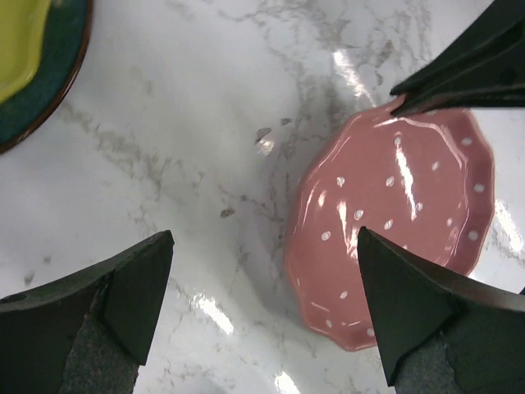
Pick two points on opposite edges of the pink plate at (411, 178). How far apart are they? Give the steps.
Real size ≈ 17.5 cm
Opposite edges: (292, 284), (483, 139)
Size in the image = √((483 − 292)² + (284 − 139)²) = 240 px
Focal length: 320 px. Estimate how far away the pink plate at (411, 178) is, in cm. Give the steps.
Depth = focal length × real size / size in the image = 320 × 17.5 / 240 = 23.3 cm
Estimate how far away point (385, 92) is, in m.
0.266
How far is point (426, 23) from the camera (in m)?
0.275
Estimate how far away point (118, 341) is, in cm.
9.6
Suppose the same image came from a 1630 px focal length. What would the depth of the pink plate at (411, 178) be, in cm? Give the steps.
Depth = focal length × real size / size in the image = 1630 × 17.5 / 240 = 118.9 cm
